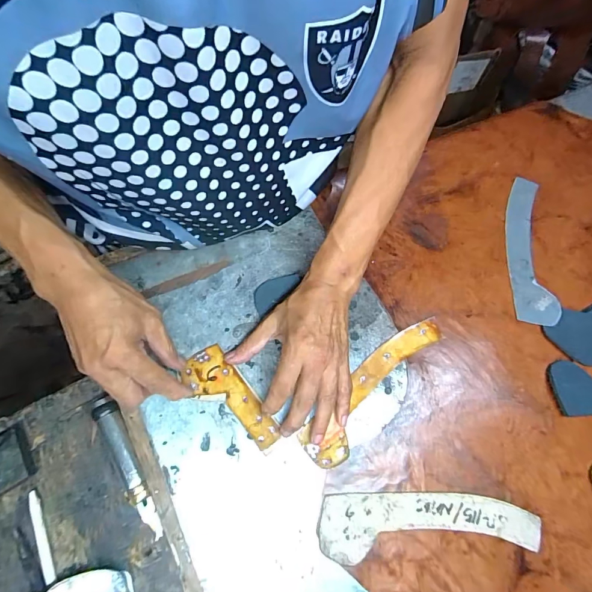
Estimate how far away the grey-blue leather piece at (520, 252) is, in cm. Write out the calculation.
Edge pixels: (516, 177), (545, 326)
Physical span ≈ 18.8 cm
Apparent span = √((545 - 516)² + (326 - 177)²) = 152 px
Focal length ≈ 360 px
Depth = focal length × physical span / apparent span = 360 × 18.8 / 152 = 44.5 cm
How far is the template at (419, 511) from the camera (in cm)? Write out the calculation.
Edge pixels: (318, 531), (542, 524)
Physical span ≈ 21.4 cm
Apparent span = √((542 - 318)² + (531 - 524)²) = 224 px
Depth = focal length × physical span / apparent span = 360 × 21.4 / 224 = 34.4 cm
